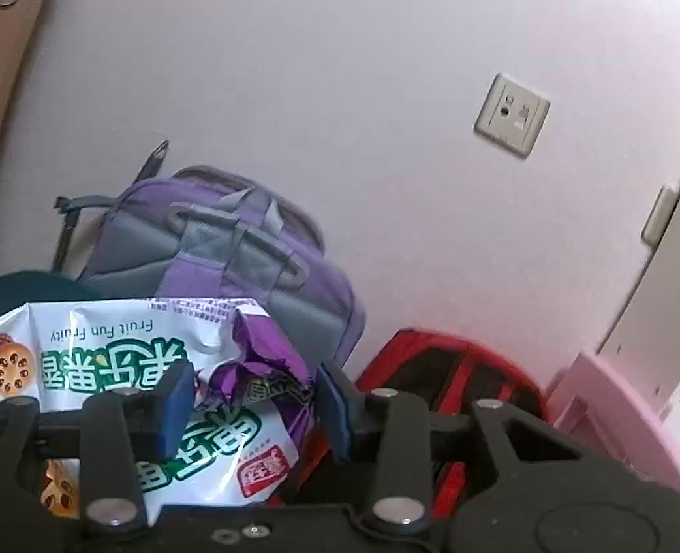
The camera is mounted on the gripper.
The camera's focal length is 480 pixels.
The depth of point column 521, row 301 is 25.9in.
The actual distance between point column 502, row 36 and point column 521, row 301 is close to 14.2in.
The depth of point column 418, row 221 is 25.5in.
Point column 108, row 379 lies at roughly 6.0in from the camera.
